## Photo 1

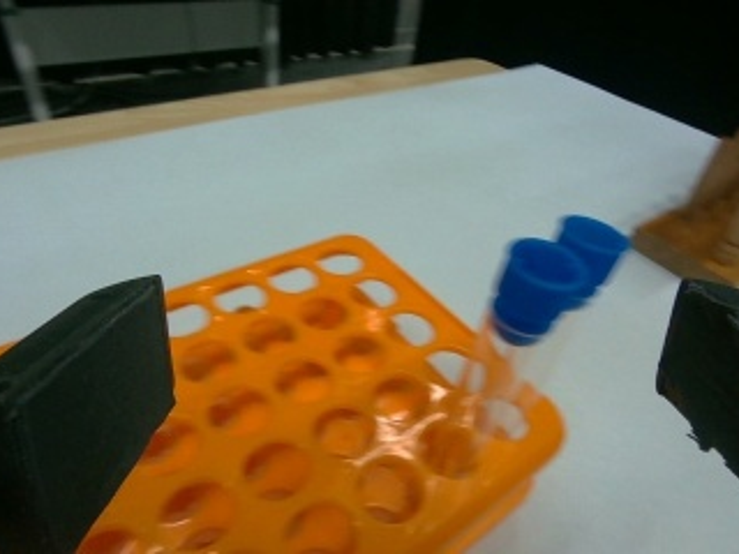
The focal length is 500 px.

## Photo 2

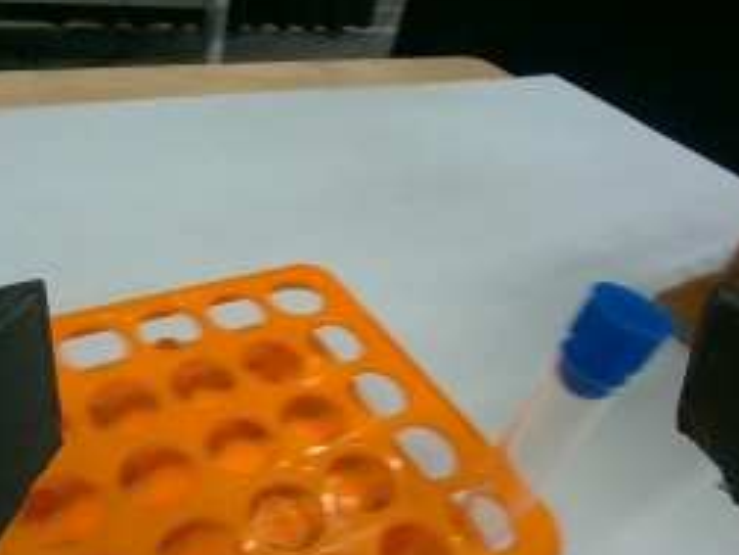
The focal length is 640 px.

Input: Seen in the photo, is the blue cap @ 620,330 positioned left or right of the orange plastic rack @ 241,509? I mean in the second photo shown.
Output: Right
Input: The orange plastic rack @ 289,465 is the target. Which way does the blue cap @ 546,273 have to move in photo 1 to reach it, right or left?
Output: Left
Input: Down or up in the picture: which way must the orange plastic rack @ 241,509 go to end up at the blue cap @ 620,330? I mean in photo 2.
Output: Up
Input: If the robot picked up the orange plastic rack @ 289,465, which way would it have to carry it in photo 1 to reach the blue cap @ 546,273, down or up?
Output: Up
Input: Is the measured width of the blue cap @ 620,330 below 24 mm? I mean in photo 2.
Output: Yes
